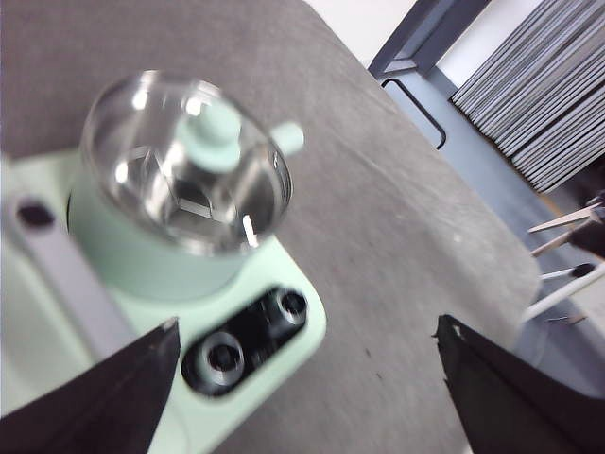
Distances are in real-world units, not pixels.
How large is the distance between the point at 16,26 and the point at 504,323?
76.1cm

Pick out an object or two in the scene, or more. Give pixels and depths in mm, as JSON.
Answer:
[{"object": "steamer", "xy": [132, 254], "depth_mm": 295}]

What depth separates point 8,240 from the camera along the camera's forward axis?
0.273m

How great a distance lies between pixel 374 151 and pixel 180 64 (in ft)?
1.135

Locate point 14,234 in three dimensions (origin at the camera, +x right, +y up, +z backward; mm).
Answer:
(-170, -4, -249)

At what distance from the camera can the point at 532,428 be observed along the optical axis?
3.07 inches

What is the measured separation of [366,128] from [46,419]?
0.759 metres

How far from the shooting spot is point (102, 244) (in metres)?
0.302

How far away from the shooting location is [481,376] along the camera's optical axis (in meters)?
0.095

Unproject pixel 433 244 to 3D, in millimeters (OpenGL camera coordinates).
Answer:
(199, -27, -691)

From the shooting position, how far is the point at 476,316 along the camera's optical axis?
25.36 inches

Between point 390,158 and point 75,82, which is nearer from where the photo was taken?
point 75,82

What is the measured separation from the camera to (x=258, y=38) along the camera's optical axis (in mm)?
759

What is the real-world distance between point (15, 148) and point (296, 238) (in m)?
0.305

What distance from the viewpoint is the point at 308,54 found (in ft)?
2.714

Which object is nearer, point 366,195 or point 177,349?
point 177,349

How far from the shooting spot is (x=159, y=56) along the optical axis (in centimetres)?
58.9
